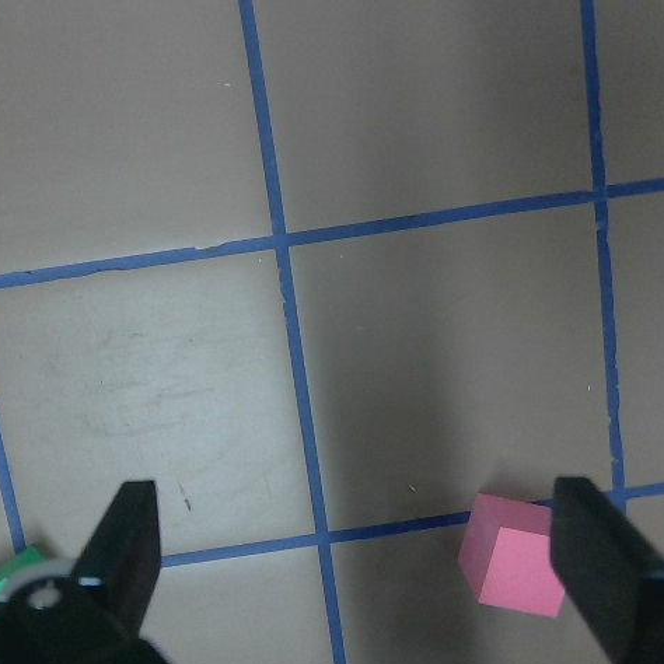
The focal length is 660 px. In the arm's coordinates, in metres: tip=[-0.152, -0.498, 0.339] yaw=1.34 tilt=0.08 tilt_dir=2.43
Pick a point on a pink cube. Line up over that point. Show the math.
Pink cube: pixel (506, 549)
Spot straight below the gripper: (316, 325)
Gap right in the picture ≈ 0.131 m
Gap up in the picture ≈ -0.157 m
Picture right, in the arm's axes = (cos(yaw), sin(yaw)) = (cos(1.34), sin(1.34)) = (0.229, 0.973)
Picture up, in the arm's axes = (-sin(yaw), cos(yaw)) = (-0.973, 0.229)
Move = gap right * picture right + gap up * picture up = 0.131 * (0.229, 0.973) + (-0.157) * (-0.973, 0.229) = (0.183, 0.092) m
Target = tip + move = (-0.152, -0.498) + (0.183, 0.092) = (0.031, -0.406) m
Distance to move = sqrt(0.183^2 + 0.092^2) = 0.205 m
Lined up before moving (within 0.02 m)? 0.205 >= 0.02, so no
